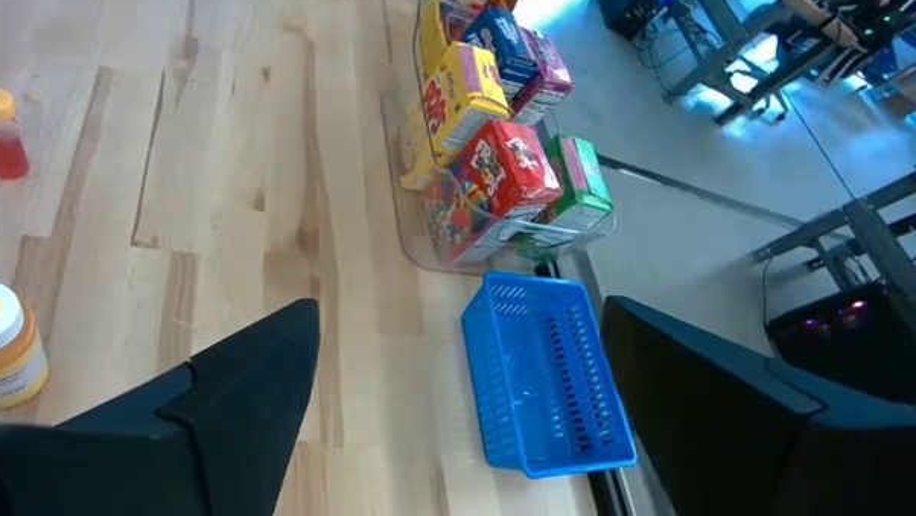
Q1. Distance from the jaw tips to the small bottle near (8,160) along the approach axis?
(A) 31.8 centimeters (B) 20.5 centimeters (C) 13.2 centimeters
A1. B

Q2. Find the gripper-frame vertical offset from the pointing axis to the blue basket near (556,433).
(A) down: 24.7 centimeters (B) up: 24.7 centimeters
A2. A

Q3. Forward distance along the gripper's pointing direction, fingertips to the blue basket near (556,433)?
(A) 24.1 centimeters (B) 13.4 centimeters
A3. A

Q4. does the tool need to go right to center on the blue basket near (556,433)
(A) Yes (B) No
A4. A

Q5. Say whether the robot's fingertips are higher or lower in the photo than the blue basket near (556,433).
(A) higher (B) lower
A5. A

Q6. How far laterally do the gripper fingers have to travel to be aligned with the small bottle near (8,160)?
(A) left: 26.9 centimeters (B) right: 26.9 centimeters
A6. A

